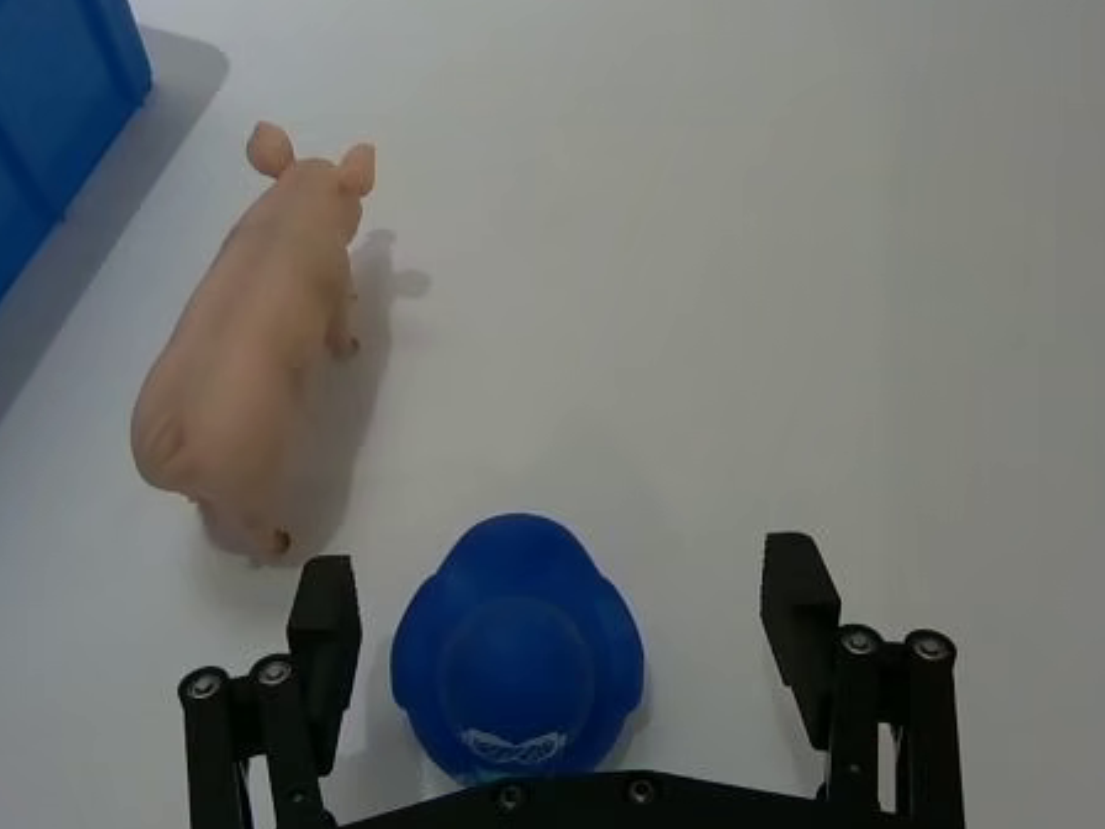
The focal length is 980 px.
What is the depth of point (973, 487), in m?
0.23
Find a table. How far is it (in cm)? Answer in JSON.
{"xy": [928, 181], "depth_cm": 27.9}
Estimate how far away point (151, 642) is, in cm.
20.0
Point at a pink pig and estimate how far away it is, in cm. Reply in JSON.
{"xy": [250, 386], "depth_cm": 18.2}
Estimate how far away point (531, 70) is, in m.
0.30
